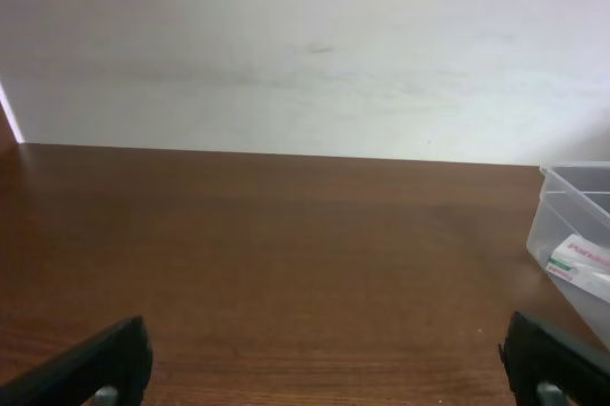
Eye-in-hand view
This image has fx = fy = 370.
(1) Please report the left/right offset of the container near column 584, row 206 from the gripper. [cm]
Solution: Right 22.9 centimetres
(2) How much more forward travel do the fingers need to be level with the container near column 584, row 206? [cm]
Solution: About 22.2 centimetres
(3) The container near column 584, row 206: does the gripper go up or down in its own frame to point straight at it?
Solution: Down
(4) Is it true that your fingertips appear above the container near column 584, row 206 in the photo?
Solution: No
